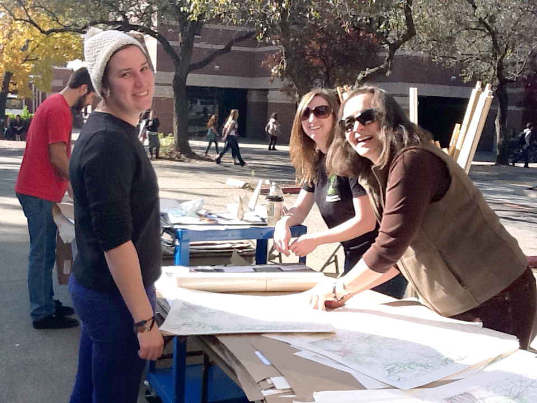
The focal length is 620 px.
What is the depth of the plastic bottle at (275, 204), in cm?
425.4
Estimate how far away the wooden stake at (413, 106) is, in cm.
322.9
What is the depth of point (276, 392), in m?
1.67
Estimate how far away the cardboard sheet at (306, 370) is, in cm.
176.9
